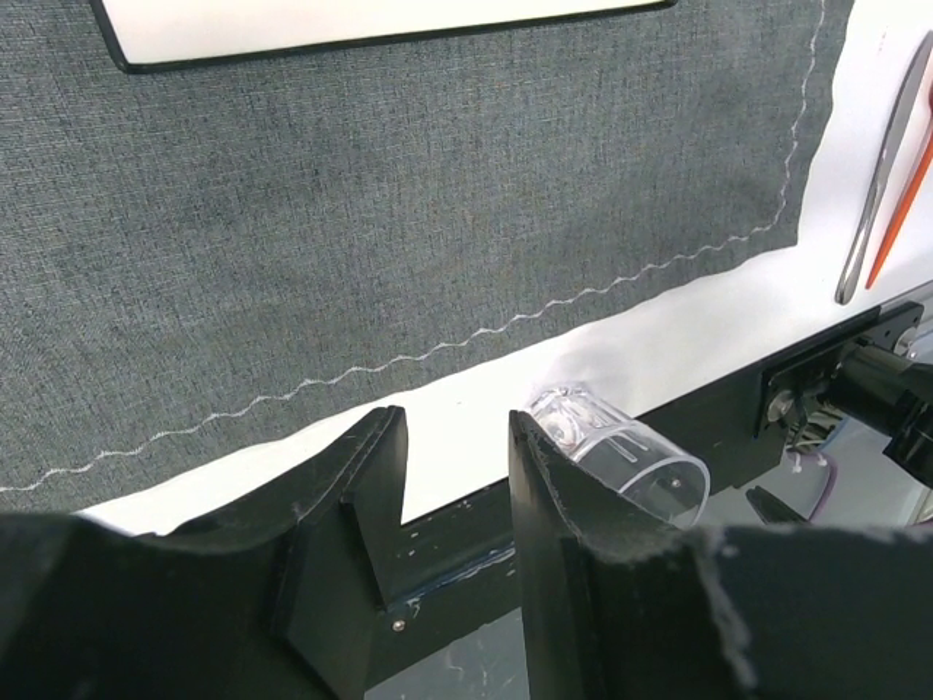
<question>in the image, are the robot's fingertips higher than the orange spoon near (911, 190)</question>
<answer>No.</answer>
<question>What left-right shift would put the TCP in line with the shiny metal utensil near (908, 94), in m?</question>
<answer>Should be 0.288 m right.</answer>
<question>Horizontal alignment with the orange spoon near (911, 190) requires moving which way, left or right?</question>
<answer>My answer: right.</answer>
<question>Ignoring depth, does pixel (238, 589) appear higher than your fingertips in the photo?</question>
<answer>No.</answer>
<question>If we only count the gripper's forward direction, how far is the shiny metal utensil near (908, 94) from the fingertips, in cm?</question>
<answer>Looks like 29.0 cm.</answer>
